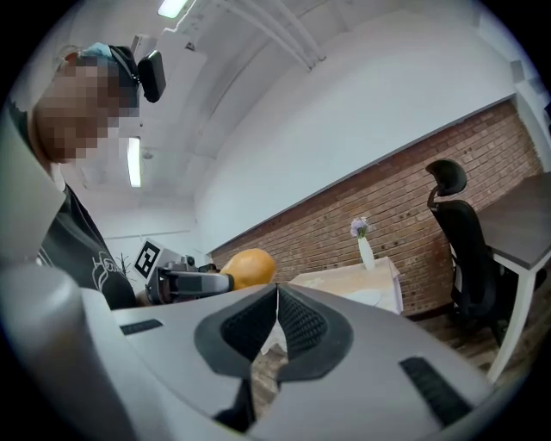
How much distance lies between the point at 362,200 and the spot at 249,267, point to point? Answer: approximately 1.14 meters
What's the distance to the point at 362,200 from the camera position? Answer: approximately 0.99 meters
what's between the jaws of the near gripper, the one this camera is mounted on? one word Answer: nothing
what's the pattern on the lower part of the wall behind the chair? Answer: reddish-brown brick
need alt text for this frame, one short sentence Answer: A wrist camera view of gripper jaws in an office, with a person in a headset and a rounded yellow-orange object nearby.
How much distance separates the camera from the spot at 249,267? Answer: approximately 0.18 meters
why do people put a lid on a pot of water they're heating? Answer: so it boils faster
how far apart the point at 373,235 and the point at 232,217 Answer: approximately 1.88 meters
